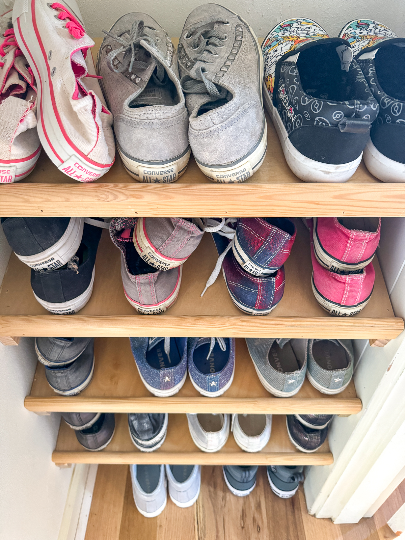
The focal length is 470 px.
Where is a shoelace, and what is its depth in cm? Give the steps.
Location: (223, 233)
Edge pixels: (202, 296), (228, 217)
Size in the image = √((228 − 202)² + (296 − 217)²) = 83 px
Real size ≈ 12.3 cm
Distance = focal length × real size ÷ size in the image = 470 × 12.3 ÷ 83 = 69.7 cm
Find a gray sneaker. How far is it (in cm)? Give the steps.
Location: (223, 93)
Edge pixels: (212, 4), (234, 182)
Size in the image = √((234 − 212)² + (182 − 4)²) = 179 px
Real size ≈ 21.4 cm
Distance = focal length × real size ÷ size in the image = 470 × 21.4 ÷ 179 = 56.2 cm
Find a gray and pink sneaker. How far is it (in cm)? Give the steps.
Location: (142, 274)
Edge pixels: (113, 220), (164, 310)
Size in the image = √((164 − 113)² + (310 − 220)²) = 103 px
Real size ≈ 15.0 cm
Distance = focal length × real size ÷ size in the image = 470 × 15.0 ÷ 103 = 68.4 cm
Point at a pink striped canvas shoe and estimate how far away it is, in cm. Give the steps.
Location: (342, 288)
Edge pixels: (312, 279), (370, 297)
Size in the image = √((370 − 312)² + (297 − 279)²) = 61 px
Real size ≈ 8.6 cm
Distance = focal length × real size ÷ size in the image = 470 × 8.6 ÷ 61 = 66.3 cm
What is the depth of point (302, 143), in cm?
53.3
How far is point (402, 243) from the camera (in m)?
0.670
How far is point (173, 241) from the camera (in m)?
0.621
